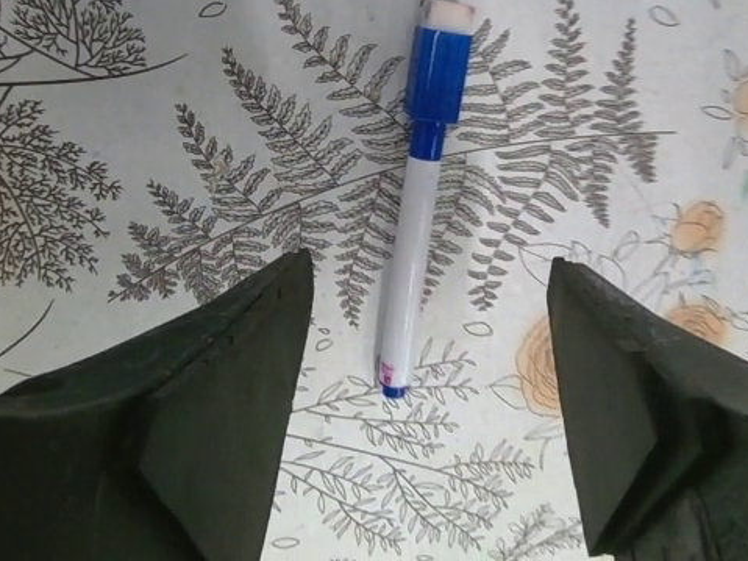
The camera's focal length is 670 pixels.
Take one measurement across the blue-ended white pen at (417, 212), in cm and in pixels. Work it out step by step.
Physical span ≈ 10.9 cm
Edges: (391, 397), (448, 1)
Span in pixels = sqrt((448 - 391)^2 + (397 - 1)^2) = 400 px
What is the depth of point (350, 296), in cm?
19.0
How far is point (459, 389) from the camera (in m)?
0.207
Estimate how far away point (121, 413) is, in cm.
6.6
